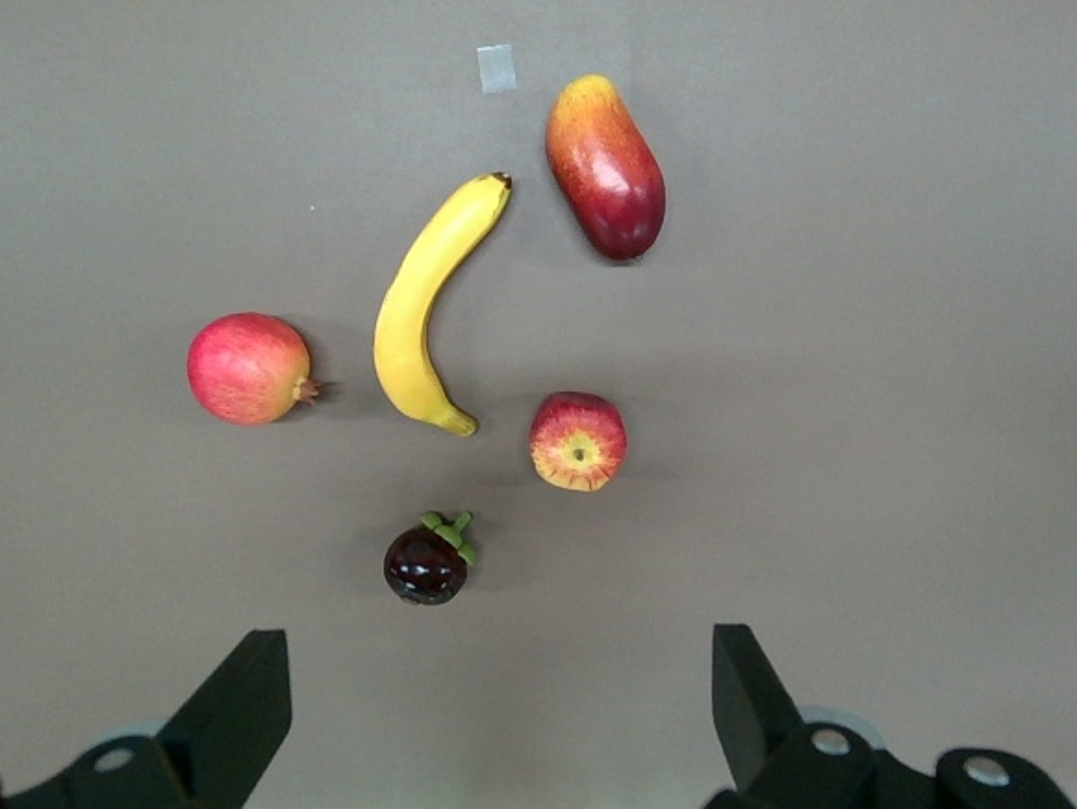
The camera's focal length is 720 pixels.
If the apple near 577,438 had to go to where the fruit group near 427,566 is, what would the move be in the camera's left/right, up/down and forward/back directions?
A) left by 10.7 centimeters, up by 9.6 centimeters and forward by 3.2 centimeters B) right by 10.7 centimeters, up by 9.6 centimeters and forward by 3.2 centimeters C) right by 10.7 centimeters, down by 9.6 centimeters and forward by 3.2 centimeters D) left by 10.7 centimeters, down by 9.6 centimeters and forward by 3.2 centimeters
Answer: D
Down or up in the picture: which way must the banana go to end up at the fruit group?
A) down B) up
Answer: A
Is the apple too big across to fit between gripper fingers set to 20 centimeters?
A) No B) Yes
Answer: A
